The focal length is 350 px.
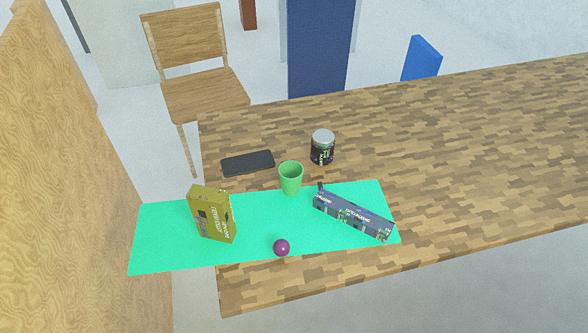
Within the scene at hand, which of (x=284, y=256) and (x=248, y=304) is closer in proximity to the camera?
(x=248, y=304)

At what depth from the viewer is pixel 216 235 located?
843 millimetres

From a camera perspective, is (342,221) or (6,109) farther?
(342,221)

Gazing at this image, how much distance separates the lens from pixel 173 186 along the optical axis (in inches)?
83.07

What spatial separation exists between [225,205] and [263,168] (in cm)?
28.2

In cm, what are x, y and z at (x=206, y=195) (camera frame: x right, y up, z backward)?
(-18.8, -6.3, -74.9)

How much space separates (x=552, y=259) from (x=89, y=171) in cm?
211.5

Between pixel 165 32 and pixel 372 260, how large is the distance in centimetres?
165.6

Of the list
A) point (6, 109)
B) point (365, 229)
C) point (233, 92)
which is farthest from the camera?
point (233, 92)

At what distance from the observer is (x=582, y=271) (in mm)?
1749

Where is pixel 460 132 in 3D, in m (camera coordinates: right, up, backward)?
(0.542, 0.112, -1.139)

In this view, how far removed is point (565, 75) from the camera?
1.367 metres

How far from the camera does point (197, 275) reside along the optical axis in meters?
1.730

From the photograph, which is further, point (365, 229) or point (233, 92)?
point (233, 92)

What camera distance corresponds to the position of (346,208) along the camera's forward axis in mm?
885

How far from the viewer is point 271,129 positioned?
1146 mm

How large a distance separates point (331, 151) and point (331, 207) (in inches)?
7.25

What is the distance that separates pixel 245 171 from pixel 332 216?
285 mm

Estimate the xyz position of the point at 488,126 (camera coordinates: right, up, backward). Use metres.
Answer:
(0.645, 0.132, -1.159)

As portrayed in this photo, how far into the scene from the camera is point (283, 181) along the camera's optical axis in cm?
90.4

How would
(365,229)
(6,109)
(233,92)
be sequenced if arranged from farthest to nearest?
(233,92)
(365,229)
(6,109)

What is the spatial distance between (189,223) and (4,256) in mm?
386

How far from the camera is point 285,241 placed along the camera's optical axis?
0.816m
